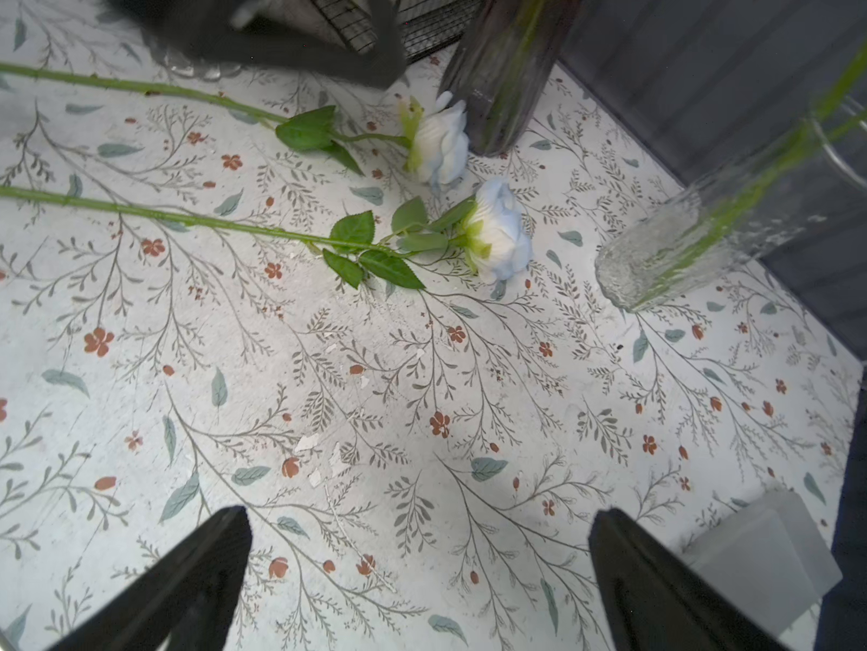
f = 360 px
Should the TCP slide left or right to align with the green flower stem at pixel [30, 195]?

left

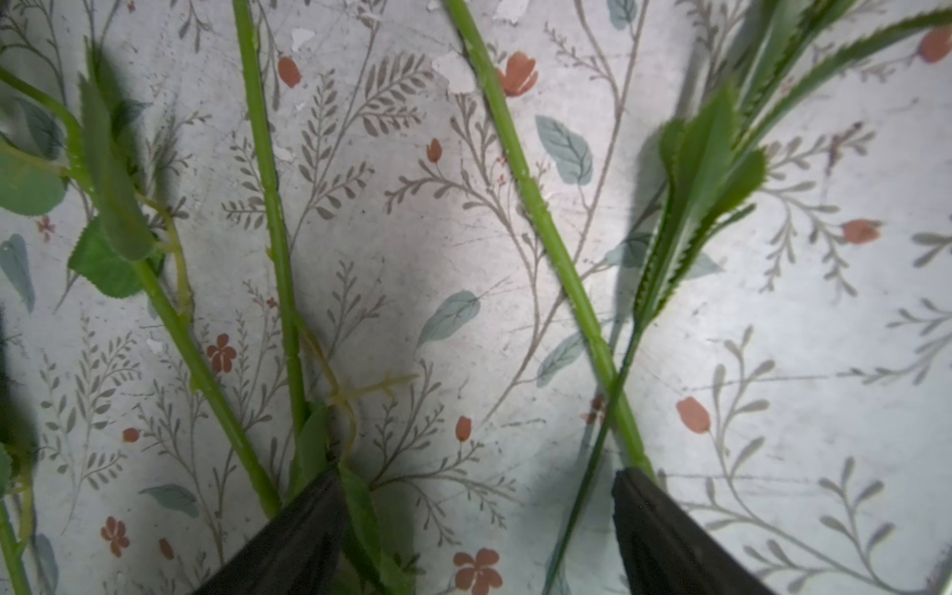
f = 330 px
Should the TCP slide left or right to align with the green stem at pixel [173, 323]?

left

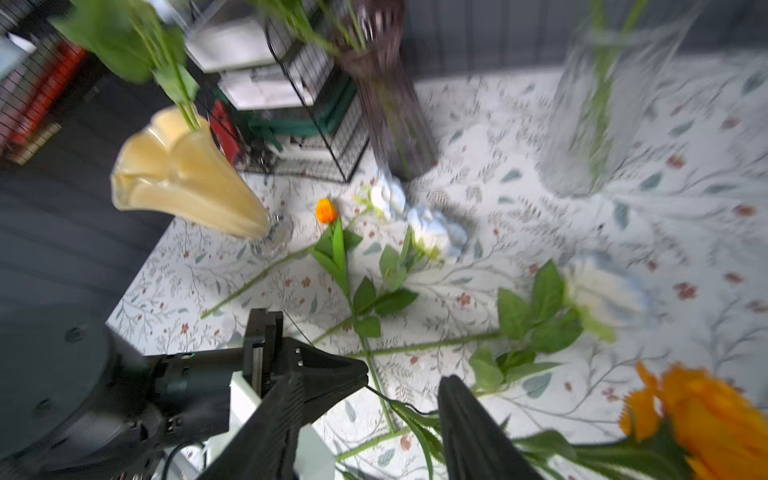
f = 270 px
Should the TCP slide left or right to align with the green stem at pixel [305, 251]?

left

